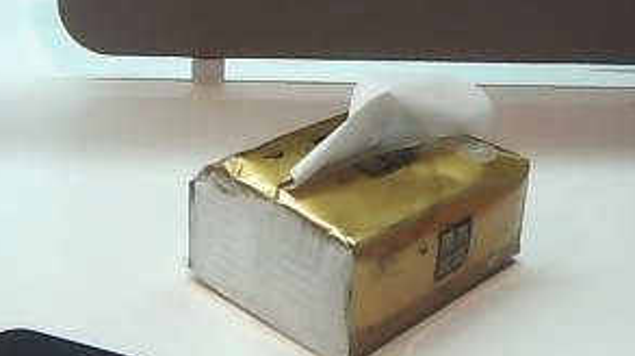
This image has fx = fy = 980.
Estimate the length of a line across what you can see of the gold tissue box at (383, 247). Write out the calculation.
Actual size ≈ 15.3 cm
Opposite edges: (190, 218), (503, 265)
Size in the image = √((503 - 190)² + (265 - 218)²) = 317 px
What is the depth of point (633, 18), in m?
0.71
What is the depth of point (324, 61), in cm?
73.5
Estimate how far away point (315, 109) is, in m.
0.67
